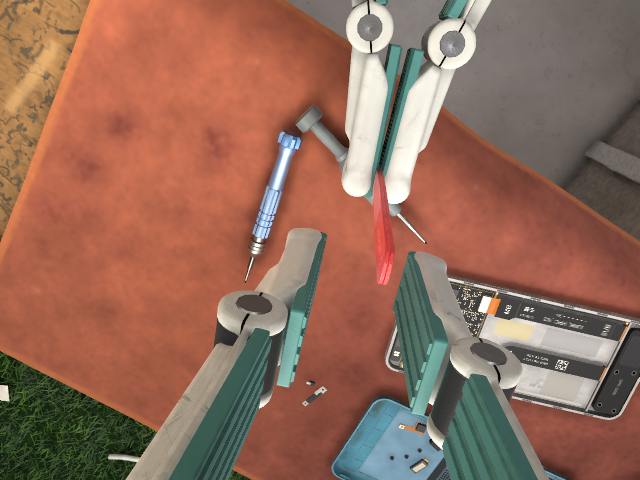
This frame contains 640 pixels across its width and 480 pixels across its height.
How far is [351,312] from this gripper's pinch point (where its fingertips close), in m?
0.154

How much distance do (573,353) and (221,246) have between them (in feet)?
0.732

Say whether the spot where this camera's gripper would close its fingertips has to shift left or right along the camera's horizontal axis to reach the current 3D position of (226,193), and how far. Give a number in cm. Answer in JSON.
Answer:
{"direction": "left", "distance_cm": 6.7}

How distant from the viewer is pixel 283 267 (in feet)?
0.496

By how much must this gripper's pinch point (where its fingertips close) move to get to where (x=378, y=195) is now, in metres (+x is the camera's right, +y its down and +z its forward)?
(0.006, -0.033, 0.002)

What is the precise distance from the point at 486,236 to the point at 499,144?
30.84 inches

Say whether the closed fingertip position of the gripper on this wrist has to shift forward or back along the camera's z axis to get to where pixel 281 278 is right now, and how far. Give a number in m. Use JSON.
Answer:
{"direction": "back", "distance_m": 0.027}

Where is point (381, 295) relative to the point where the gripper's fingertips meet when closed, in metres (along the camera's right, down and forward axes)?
(0.024, 0.016, 0.146)

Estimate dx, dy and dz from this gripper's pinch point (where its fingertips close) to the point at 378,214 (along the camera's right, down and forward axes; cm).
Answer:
(0.5, -2.6, -1.2)

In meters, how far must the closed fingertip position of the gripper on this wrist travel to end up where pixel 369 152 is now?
0.059

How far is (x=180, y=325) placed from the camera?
0.336 meters

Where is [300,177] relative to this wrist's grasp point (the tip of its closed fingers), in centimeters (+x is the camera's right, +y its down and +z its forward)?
(-2.4, -5.3, 12.3)

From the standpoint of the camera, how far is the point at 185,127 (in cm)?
28.9

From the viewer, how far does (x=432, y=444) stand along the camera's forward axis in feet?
1.142

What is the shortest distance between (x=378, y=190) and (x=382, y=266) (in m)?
0.058

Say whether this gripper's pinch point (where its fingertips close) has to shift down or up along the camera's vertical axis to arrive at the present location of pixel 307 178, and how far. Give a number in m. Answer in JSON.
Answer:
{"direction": "up", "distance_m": 0.053}

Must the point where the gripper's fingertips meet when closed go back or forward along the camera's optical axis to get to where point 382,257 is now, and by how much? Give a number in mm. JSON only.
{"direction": "back", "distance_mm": 44}

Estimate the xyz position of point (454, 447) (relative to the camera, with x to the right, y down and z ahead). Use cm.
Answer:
(3.1, 4.8, 12.1)

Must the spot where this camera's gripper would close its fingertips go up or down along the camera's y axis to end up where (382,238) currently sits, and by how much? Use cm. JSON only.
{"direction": "up", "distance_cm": 1.8}

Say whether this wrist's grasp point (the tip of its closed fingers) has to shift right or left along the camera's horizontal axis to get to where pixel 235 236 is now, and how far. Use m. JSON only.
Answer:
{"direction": "left", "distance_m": 0.064}
